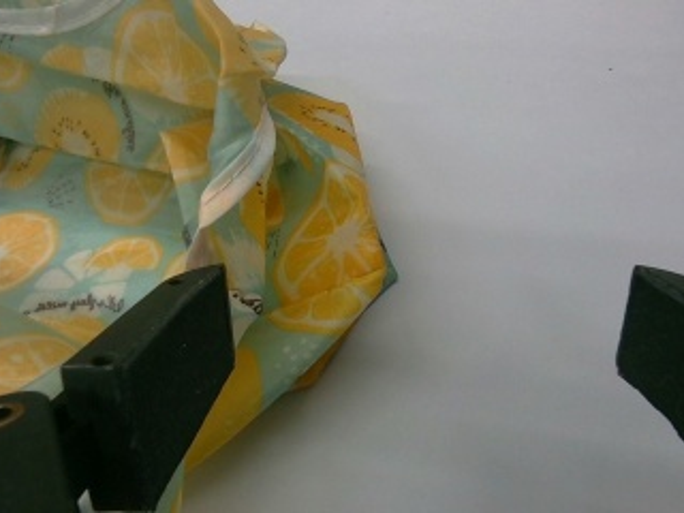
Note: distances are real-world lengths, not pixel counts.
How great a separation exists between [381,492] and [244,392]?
0.055 meters

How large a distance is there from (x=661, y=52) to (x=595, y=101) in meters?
0.064

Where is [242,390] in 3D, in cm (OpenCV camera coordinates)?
(-2.2, 3.0, 10.6)

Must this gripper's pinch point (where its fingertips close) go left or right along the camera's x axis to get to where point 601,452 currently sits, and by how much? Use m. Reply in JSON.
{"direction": "right", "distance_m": 0.055}

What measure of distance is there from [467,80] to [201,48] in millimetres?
161

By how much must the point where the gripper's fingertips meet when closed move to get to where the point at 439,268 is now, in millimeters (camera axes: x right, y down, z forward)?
(18, -4, 63)

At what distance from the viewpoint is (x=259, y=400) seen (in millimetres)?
110

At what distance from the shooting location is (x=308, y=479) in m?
0.135

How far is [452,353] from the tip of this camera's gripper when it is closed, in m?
0.051

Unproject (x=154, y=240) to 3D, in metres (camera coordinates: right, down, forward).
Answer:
(-0.078, -0.007, 0.203)

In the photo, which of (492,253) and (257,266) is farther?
(492,253)

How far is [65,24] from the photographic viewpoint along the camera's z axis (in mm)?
158

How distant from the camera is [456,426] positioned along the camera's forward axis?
0.451ft

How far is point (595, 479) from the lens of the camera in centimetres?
12.2

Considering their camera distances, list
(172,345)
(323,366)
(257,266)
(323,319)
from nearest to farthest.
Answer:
(172,345) → (257,266) → (323,319) → (323,366)

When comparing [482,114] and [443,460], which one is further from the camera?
[482,114]

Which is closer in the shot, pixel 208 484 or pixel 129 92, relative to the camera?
pixel 208 484

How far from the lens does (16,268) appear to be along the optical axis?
20.4 cm

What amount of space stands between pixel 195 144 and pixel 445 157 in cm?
11.0

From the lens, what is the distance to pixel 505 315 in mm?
158

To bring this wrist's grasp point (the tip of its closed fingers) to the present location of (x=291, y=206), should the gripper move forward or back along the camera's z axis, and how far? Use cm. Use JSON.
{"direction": "forward", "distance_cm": 3.4}

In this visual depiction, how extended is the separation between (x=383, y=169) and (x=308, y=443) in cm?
12.3

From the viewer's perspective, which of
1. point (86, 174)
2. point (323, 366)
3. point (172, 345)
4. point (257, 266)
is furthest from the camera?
point (86, 174)

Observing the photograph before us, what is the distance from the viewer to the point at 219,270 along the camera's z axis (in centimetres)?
8.9

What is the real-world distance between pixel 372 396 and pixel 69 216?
0.163 m

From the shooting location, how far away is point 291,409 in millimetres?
149

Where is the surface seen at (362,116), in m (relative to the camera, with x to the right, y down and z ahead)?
(0.011, -0.072, 0.240)
